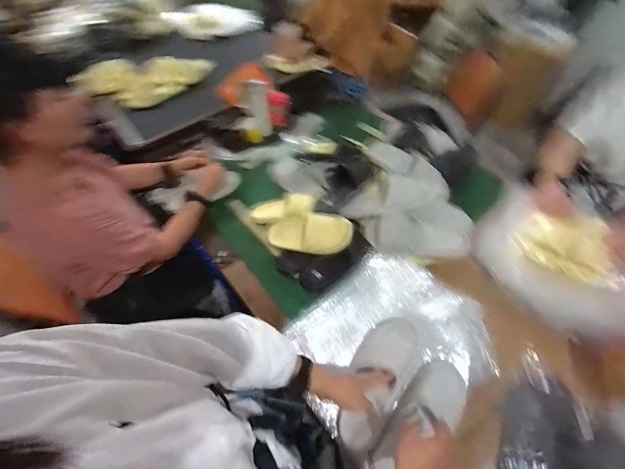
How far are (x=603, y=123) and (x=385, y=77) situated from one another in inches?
59.16

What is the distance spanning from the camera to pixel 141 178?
3.168 ft

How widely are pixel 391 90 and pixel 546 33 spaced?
3.055 ft

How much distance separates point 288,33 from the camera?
1.63m

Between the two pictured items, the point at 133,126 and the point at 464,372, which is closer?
the point at 464,372

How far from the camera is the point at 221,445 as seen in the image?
0.789ft

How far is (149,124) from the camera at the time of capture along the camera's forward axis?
121.5cm

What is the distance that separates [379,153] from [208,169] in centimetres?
59.1

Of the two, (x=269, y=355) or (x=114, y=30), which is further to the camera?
(x=114, y=30)

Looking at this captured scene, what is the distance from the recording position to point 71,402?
0.18 meters

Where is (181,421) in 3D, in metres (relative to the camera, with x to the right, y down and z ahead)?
(-0.107, 0.152, 0.230)

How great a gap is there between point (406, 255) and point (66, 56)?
2062 millimetres

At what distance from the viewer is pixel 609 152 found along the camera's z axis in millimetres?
881

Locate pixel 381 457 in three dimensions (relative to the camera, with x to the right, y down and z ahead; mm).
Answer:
(136, 437, 555)

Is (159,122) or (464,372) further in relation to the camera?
(159,122)

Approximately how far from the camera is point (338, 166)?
37.50 inches

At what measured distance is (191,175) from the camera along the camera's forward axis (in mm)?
995

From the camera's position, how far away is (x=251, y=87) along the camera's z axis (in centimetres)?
110.2

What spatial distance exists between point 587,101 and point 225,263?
4.143 feet

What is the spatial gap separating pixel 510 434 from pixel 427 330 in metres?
0.23

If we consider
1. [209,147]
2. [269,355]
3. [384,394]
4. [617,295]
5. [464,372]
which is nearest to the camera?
[269,355]

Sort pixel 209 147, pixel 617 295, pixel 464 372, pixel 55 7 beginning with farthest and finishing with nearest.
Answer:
pixel 55 7, pixel 209 147, pixel 617 295, pixel 464 372

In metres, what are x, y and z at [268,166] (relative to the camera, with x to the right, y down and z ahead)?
(-0.166, -0.257, 1.060)
